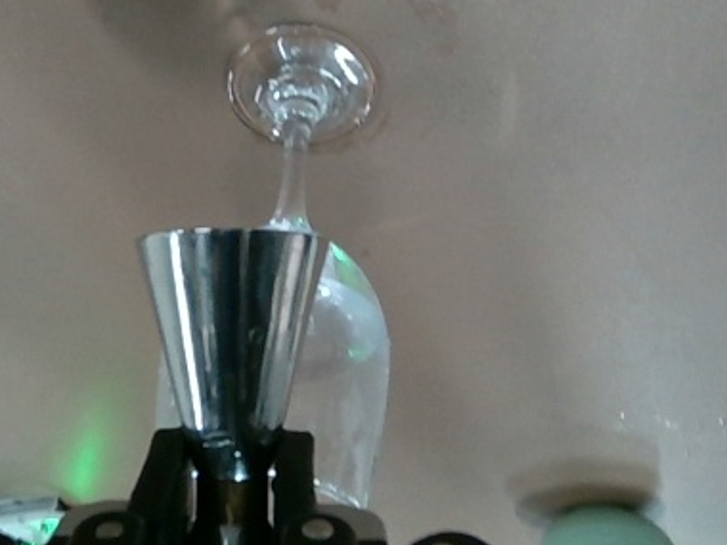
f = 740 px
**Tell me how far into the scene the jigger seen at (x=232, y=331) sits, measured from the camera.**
Approximately 13.7 cm.

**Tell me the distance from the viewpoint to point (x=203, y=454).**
Approximately 14.3 cm.

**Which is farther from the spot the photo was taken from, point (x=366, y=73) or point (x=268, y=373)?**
Point (x=366, y=73).

